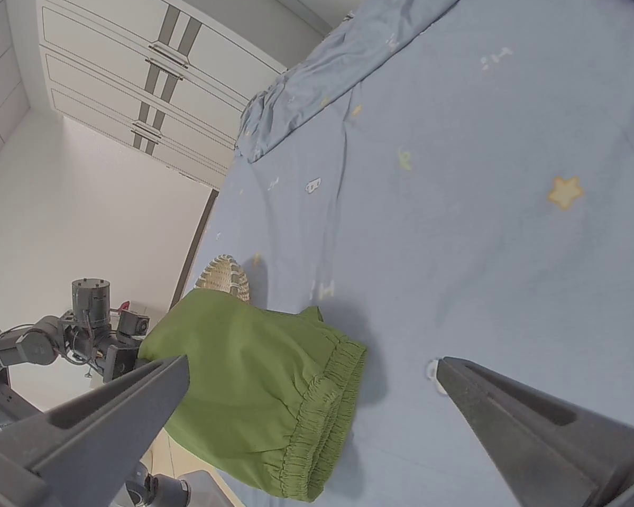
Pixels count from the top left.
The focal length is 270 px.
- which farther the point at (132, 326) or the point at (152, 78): point at (152, 78)
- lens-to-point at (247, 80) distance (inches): 49.2
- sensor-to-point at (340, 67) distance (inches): 24.6
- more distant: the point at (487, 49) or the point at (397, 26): point at (397, 26)
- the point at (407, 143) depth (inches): 15.2
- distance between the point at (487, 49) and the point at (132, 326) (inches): 25.9
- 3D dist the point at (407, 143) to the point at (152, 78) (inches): 65.5
